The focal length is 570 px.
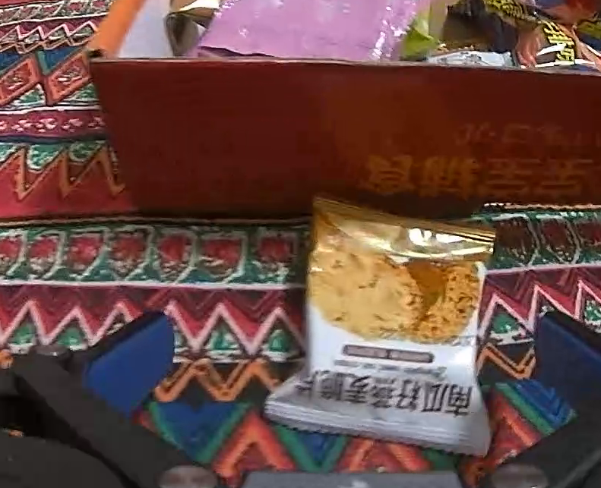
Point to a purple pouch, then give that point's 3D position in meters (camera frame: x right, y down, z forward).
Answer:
(317, 14), at (0.005, -0.087, 0.203)

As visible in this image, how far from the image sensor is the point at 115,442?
72 mm

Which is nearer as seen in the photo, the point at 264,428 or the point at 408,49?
the point at 264,428

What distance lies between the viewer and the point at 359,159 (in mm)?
187

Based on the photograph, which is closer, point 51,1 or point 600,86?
point 600,86

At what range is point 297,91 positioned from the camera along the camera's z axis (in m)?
0.166

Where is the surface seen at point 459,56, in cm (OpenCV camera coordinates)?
(6.3, -7.4, 21.1)

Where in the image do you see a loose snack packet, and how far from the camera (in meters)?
(393, 325), 0.165 meters

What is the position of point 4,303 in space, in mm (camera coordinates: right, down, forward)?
(-108, 24, 188)

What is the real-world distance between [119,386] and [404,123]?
0.381ft

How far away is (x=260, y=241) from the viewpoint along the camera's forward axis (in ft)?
0.677

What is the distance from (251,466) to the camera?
0.500ft

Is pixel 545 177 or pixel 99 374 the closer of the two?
pixel 99 374

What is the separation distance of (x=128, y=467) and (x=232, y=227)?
0.486 ft

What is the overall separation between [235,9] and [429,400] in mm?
166

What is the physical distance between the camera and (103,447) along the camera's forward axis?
0.070 metres

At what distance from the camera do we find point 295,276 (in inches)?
7.72

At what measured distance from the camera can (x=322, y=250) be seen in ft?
0.608

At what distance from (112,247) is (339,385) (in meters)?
0.102

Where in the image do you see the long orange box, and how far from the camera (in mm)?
(286,135), 179 mm
